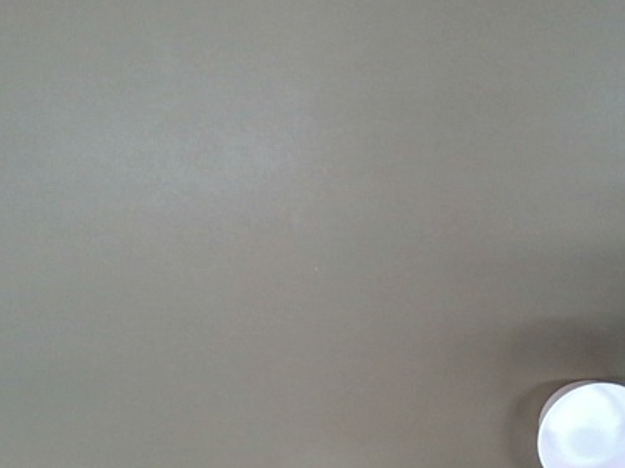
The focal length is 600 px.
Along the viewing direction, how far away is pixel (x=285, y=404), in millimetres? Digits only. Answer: 625
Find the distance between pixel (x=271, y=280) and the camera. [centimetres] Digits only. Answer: 61.8
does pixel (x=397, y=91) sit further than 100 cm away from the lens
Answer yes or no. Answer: No
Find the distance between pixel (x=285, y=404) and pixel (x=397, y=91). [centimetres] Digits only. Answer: 33.9
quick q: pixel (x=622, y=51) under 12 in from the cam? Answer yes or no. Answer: No
